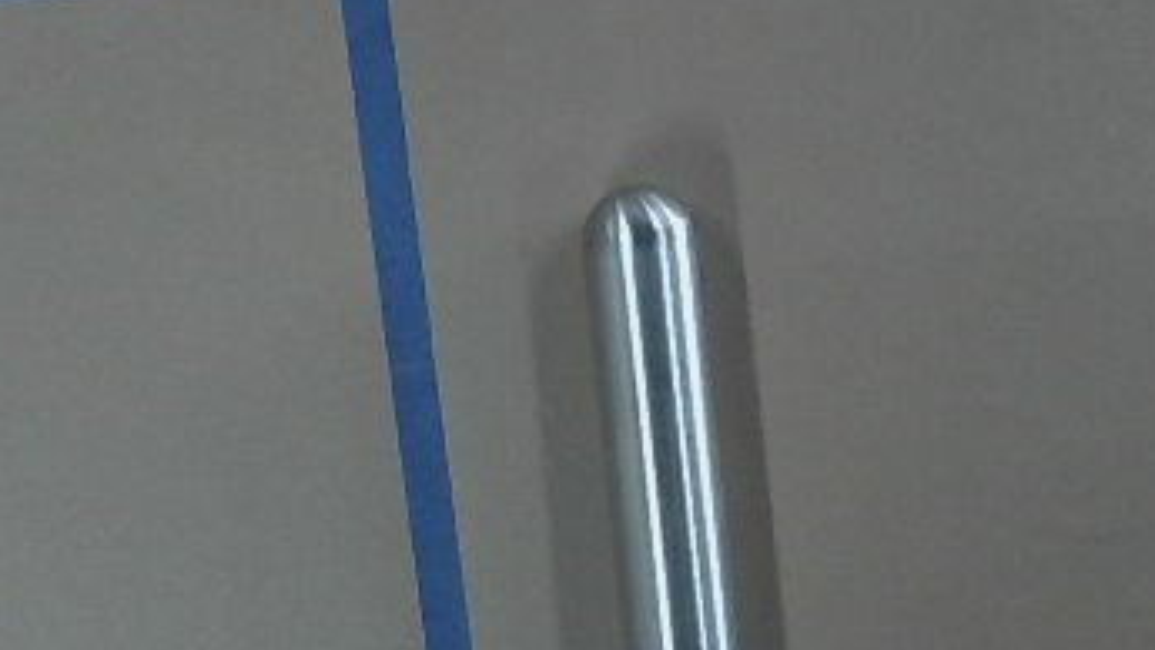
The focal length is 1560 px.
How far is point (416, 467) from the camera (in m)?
0.34
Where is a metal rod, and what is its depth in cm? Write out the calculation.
Pixel: (647, 266)
Edge pixels: (632, 602), (729, 592)
Span in the image = sqrt((729 - 632)**2 + (602 - 592)**2) = 98 px
Physical span ~ 2.1 cm
Distance from the camera = focal length * physical span / span in the image = 1560 * 2.1 / 98 = 33.4 cm
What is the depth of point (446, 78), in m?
0.33
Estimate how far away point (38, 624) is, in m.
0.33
